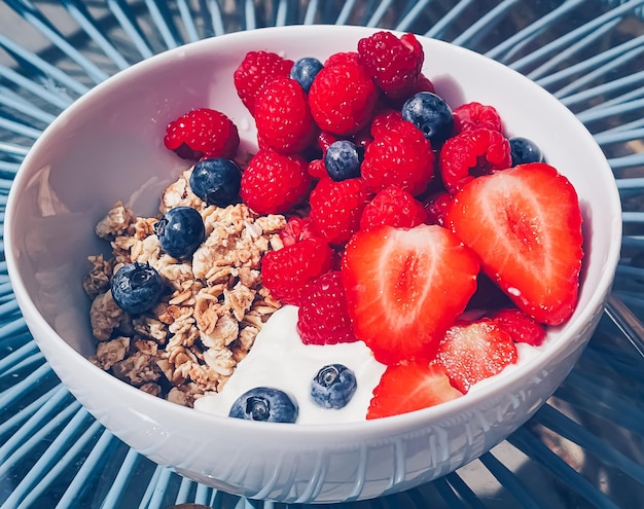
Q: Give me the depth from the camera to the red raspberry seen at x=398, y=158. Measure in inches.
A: 10.5 in.
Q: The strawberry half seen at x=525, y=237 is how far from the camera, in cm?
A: 25.8 cm.
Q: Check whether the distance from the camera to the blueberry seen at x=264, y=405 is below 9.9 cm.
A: No.
